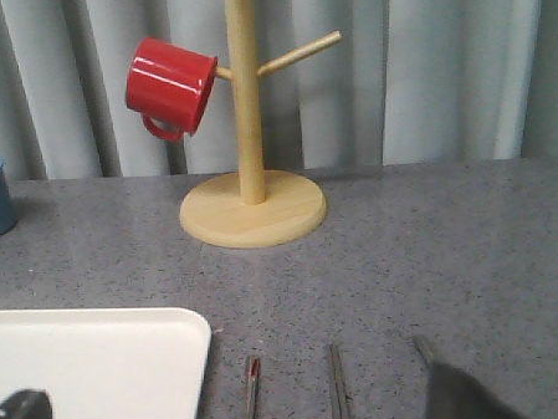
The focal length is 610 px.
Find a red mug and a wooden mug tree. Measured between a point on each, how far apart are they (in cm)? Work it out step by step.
Red mug: at (169, 77), depth ≈ 52.6 cm
Wooden mug tree: at (255, 207), depth ≈ 60.2 cm
Gap in the image plane ≈ 12.9 cm
Depth gap = 60.2 - 52.6 = 7.6 cm
Total distance = √(gap in the image plane² + depth gap²) = √(12.9² + 7.6²) = 15.0 cm
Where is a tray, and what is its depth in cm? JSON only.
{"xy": [119, 372], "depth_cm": 43.2}
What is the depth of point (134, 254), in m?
0.57
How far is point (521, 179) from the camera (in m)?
0.62
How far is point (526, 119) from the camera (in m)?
0.67
